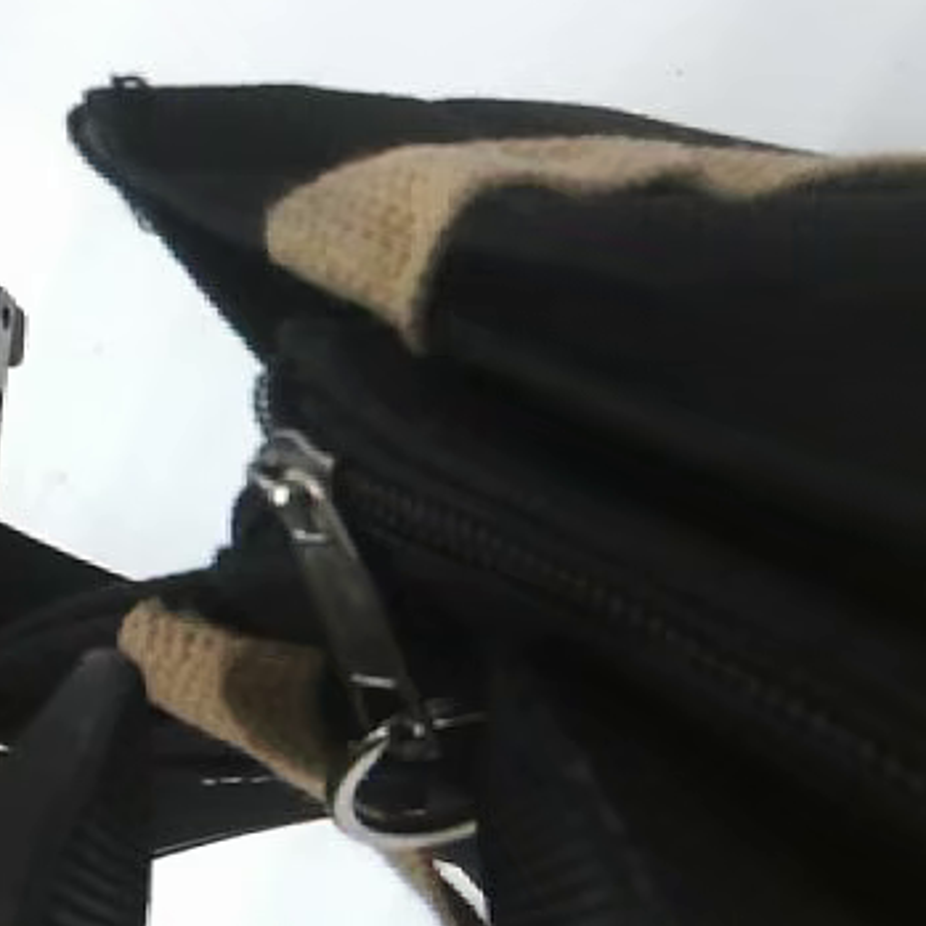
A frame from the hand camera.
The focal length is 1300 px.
<question>Are the gripper fingertips closer than 0.02 m to the bag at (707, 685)? Answer yes or no.</question>
<answer>No.</answer>
